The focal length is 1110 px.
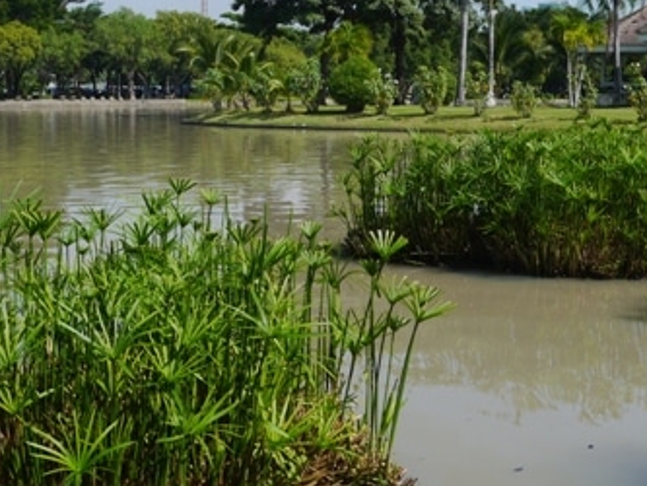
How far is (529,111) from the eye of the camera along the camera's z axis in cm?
3630

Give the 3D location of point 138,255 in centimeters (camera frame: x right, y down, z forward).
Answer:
(-80, 5, 477)

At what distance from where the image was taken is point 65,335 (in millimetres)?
3931

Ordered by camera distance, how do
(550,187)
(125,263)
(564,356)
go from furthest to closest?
(550,187), (564,356), (125,263)

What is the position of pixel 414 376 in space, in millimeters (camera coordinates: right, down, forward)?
(552, 806, 6887)

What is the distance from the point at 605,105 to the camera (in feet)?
143

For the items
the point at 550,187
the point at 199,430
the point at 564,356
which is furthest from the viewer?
the point at 550,187

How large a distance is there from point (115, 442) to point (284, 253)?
3.92 ft

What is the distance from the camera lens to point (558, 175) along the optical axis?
9.07 meters

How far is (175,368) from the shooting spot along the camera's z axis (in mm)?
3606

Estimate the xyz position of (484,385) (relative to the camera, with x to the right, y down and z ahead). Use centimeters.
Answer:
(95, 84, 675)

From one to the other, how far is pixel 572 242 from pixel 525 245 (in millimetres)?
416

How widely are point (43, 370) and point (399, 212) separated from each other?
6.33 m

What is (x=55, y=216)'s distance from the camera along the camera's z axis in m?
4.69

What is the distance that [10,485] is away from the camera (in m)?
3.95

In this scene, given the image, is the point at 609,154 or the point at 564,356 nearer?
the point at 564,356

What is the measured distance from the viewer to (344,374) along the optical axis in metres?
6.49

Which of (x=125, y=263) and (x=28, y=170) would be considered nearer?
(x=125, y=263)

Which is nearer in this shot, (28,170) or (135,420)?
(135,420)

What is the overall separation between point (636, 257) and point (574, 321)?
65.7 inches

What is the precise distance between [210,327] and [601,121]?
1073 centimetres

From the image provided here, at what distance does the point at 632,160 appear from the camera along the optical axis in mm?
9270

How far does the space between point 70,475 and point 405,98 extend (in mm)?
55582
